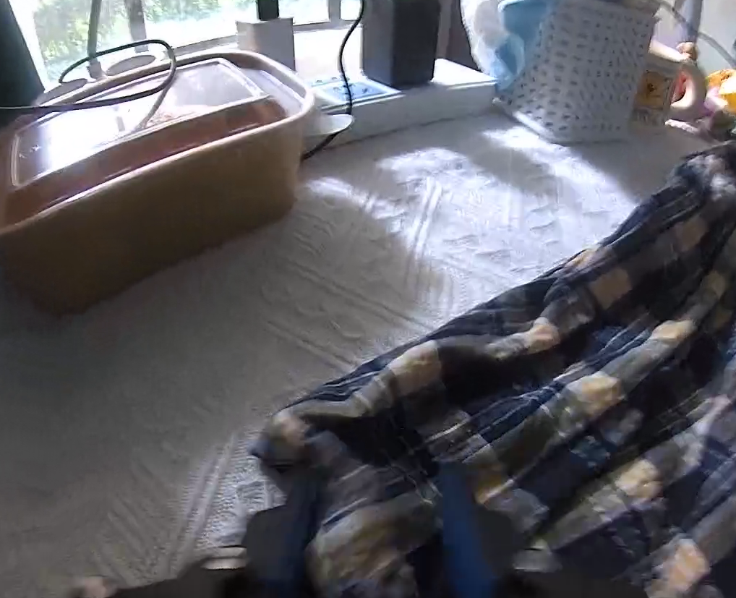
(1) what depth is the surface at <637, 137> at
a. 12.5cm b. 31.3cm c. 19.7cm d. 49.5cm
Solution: b
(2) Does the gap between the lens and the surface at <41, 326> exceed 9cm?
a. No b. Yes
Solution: b
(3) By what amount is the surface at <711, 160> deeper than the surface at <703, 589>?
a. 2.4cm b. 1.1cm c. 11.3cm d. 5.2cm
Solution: c
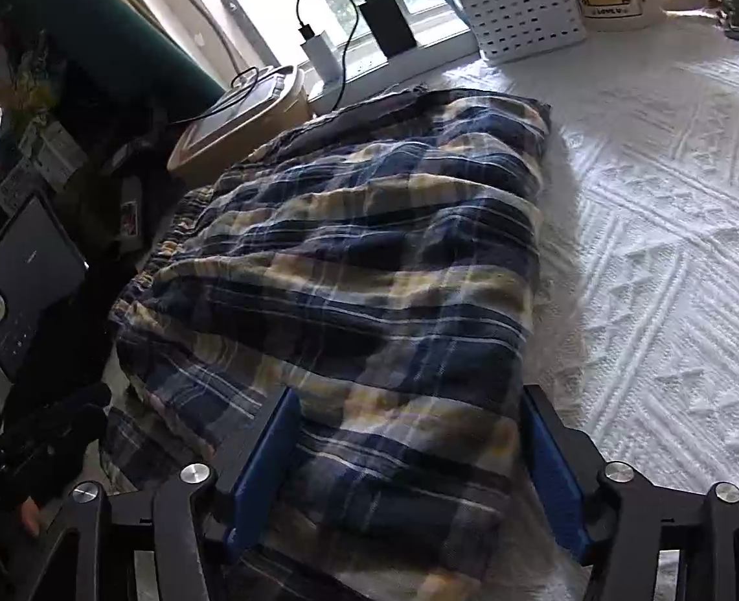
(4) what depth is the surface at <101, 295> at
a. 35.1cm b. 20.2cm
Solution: a
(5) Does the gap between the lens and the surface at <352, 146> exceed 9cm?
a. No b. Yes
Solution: b
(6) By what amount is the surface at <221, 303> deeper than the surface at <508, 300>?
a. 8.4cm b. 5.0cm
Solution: b
